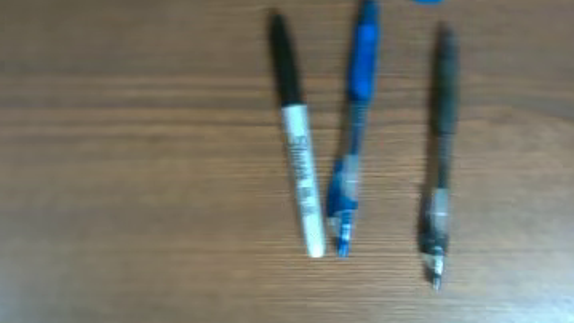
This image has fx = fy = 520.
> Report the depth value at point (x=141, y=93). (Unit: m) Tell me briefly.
0.311 metres.
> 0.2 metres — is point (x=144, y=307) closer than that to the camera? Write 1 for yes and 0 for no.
0
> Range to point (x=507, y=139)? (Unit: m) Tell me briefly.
Close to 0.291 metres.
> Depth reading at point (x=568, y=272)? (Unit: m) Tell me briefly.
0.290 metres from the camera.
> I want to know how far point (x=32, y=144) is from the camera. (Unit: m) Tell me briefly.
Point (x=32, y=144) sits about 0.318 metres away.
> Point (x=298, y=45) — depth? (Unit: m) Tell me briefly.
It's roughly 0.301 metres from the lens.
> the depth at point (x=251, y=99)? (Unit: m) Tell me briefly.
That's 0.304 metres.
